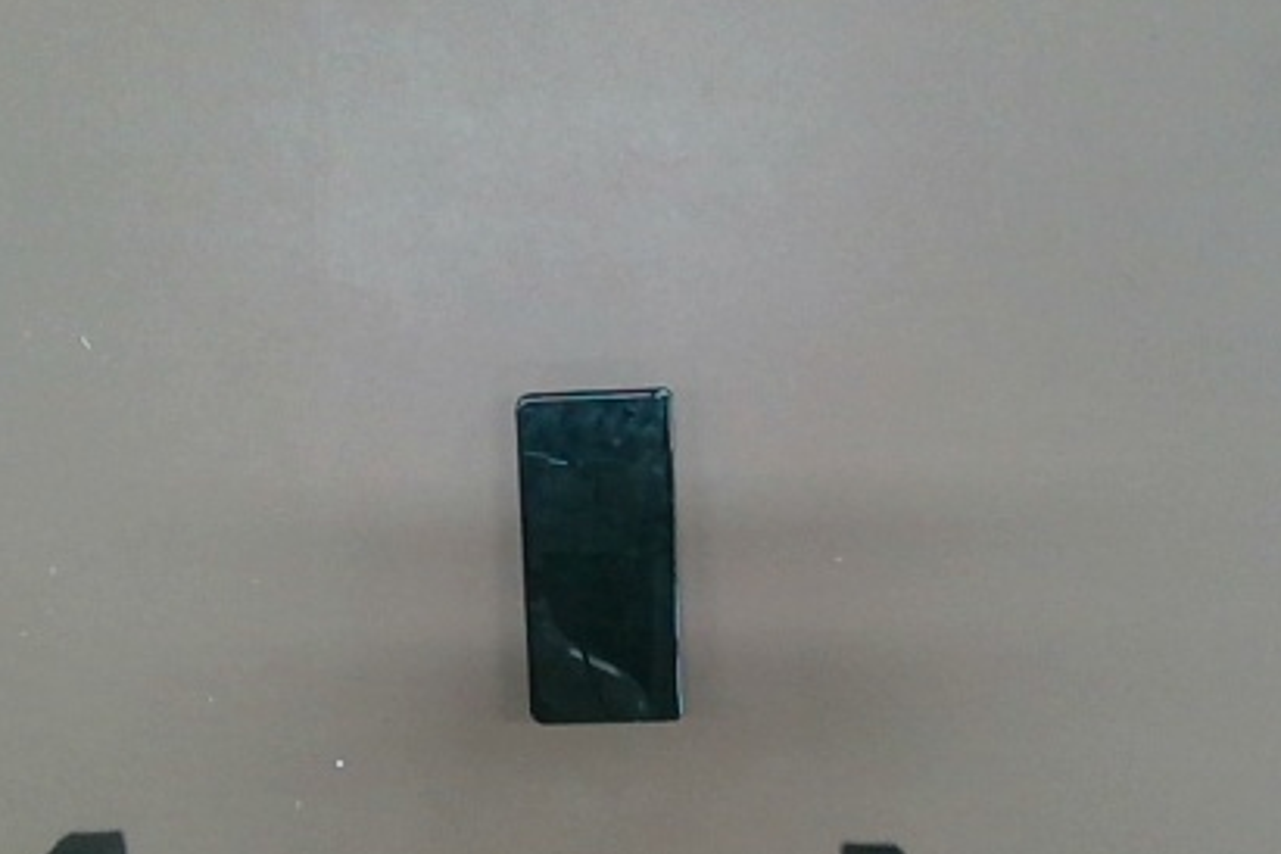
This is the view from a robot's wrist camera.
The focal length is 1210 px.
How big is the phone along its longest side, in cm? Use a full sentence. The length of the phone is about 15.5cm.
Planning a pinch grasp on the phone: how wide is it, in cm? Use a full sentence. Side to side, the width of the phone is about 6.9cm.
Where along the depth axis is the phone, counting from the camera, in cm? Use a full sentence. Along the camera's viewing axis, the phone is 56.1cm out.
